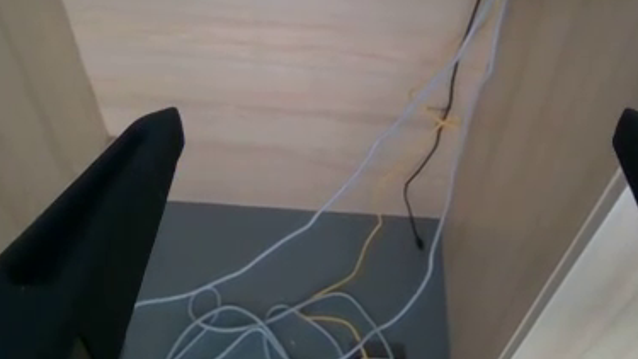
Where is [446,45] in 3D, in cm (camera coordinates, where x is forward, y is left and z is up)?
(96.2, -22.1, 23.1)

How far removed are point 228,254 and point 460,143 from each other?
544mm

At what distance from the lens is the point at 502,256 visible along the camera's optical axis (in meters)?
0.829

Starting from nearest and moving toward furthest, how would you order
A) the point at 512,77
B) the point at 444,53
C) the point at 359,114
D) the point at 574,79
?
1. the point at 574,79
2. the point at 512,77
3. the point at 444,53
4. the point at 359,114

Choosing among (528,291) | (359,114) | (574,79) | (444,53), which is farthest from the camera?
(359,114)

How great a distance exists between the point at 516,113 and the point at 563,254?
0.819 feet

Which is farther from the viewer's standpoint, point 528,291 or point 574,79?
point 528,291

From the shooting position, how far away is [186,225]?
1297mm

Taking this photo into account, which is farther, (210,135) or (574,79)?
(210,135)

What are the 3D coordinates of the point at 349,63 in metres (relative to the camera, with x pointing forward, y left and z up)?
(1.011, -0.056, 0.206)

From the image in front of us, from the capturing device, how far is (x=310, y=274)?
48.22 inches

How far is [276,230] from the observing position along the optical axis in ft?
4.222

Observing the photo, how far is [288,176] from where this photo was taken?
4.113 ft

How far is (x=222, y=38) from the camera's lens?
0.994 meters

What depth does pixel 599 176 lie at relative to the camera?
1.786 feet

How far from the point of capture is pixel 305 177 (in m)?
1.254

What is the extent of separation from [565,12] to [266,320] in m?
0.815

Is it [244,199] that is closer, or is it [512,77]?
[512,77]

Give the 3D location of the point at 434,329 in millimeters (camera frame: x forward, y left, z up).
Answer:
(1157, -235, -303)

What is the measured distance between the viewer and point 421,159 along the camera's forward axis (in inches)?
46.28

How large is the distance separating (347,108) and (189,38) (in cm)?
31.4

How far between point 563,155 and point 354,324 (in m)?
0.653

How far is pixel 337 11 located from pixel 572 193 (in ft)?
1.655
